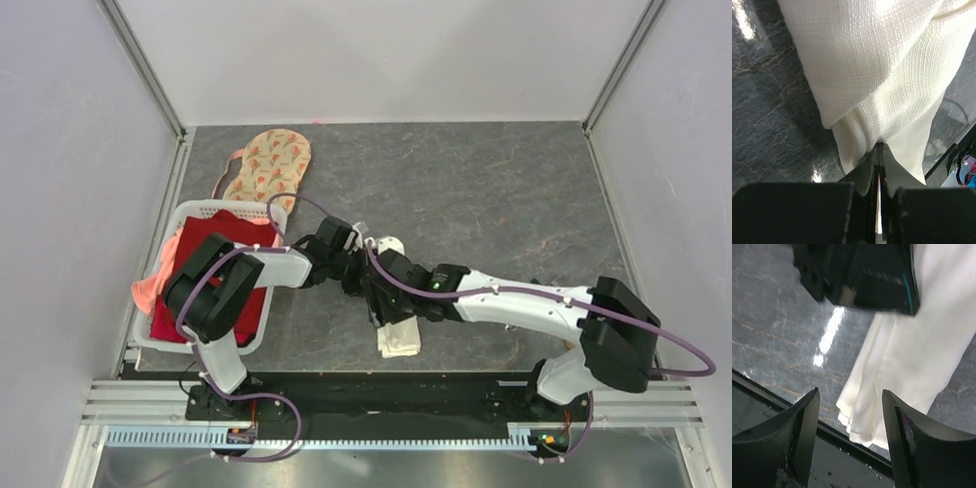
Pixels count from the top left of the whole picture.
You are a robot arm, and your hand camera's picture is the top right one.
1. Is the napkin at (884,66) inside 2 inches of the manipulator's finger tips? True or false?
False
